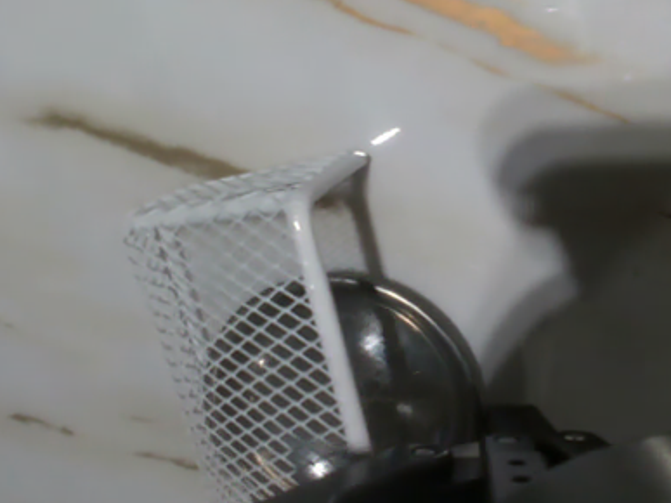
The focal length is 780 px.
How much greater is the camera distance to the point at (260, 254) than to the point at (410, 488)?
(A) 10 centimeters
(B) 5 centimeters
(A)
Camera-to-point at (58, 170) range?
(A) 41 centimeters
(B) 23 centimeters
(B)
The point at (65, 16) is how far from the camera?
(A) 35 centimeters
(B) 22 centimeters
(B)
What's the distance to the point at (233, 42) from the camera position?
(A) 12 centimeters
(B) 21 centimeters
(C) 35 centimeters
(B)
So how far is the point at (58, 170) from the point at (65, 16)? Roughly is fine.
4 centimeters.
